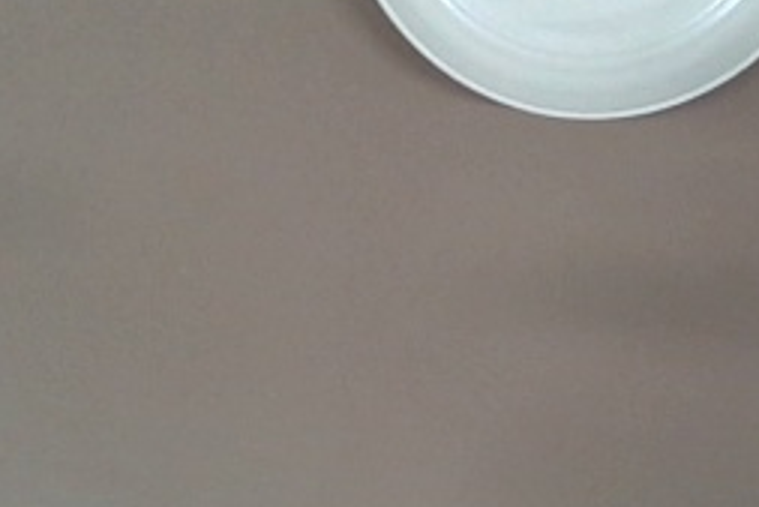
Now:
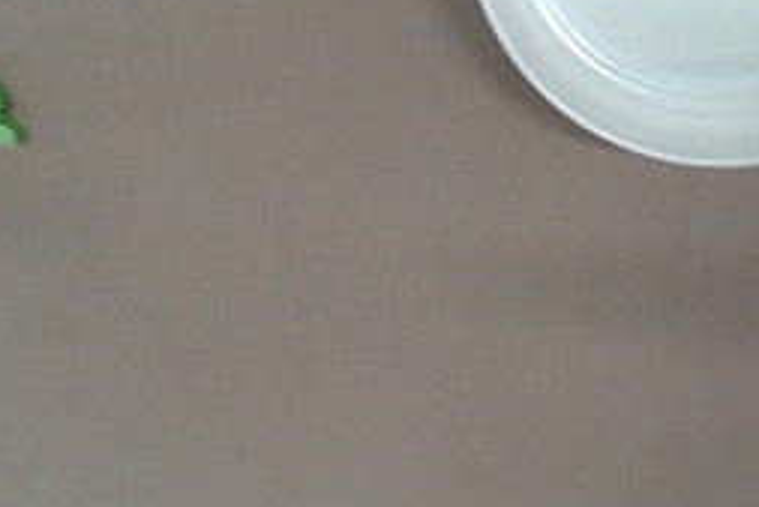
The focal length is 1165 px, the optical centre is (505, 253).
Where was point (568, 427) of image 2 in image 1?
[451, 373]
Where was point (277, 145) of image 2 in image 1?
[169, 93]
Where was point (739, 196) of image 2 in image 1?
[609, 151]
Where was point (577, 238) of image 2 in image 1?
[456, 189]
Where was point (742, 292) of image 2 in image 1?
[614, 244]
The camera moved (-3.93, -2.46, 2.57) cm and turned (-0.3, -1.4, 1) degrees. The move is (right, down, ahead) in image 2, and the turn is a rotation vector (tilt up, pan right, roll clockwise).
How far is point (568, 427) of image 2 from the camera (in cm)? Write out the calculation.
In image 1: (451, 373)
Lens distortion: small
Without the rotation = (451, 373) rotated by (0.3, 1.4, -1) degrees = (482, 367)
Disparity in x = 482 - 568 = -86 px
Pixels from centre = 482 - 505 = -23 px
Depth = (focal length * move right - pixels from centre * move ahead) / disparity = (1165 * (-3.93) - (-23) * 2.57) / (-86) = (-4578.45 - (-59.11)) / (-86) = -4519.34 / (-86) = 52.6 cm
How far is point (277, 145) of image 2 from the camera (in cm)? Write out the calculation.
In image 1: (169, 93)
Lens distortion: small
Without the rotation = (169, 93) rotated by (0.3, 1.4, -1) degrees = (197, 93)
Disparity in x = 197 - 277 = -80 px
Pixels from centre = 197 - 505 = -308 px
Depth = (focal length * move right - pixels from centre * move ahead) / disparity = (1165 * (-3.93) - (-308) * 2.57) / (-80) = (-4578.45 - (-791.56)) / (-80) = -3786.89 / (-80) = 47.3 cm
